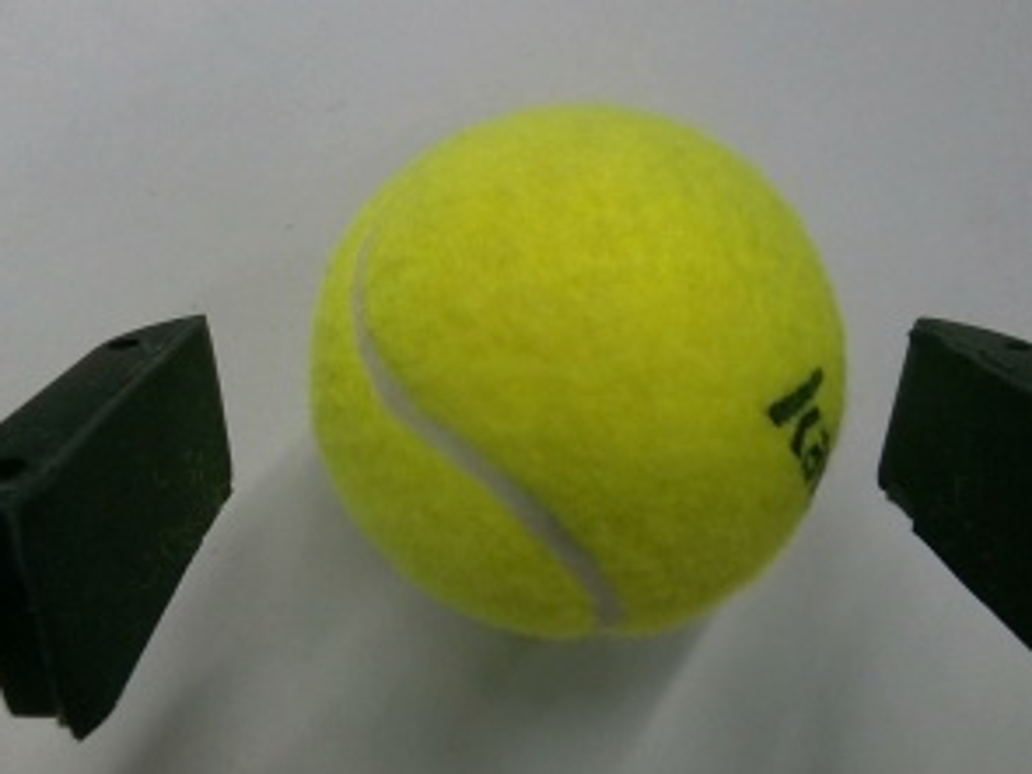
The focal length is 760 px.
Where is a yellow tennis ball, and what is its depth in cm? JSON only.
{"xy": [578, 369], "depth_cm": 6.9}
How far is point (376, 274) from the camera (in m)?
0.08
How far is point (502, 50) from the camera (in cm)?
15.9
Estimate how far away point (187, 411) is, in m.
0.09
